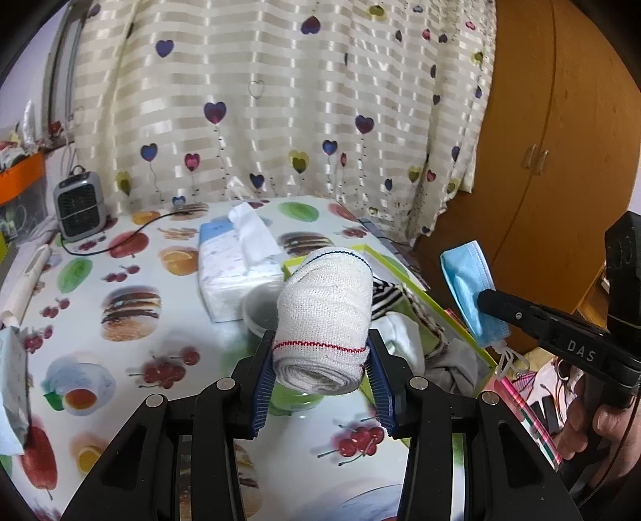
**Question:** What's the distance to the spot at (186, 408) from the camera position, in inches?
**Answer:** 2.5 in

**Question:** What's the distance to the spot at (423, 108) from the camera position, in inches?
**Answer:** 27.2 in

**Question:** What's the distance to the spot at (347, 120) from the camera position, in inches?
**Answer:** 25.8 in

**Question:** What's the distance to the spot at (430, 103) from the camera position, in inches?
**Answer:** 26.8 in

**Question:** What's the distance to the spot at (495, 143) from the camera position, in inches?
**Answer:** 26.8 in

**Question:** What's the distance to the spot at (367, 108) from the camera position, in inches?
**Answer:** 25.7 in

